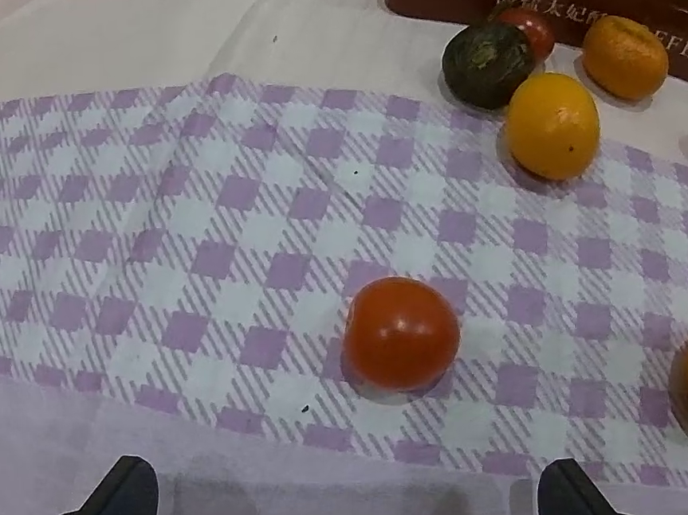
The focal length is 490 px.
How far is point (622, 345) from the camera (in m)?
0.142
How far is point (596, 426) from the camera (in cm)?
13.3
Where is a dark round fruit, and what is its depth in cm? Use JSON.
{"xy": [488, 58], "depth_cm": 16.4}
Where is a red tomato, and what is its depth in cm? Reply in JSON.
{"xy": [399, 331], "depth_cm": 12.4}
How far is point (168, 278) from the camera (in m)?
0.154
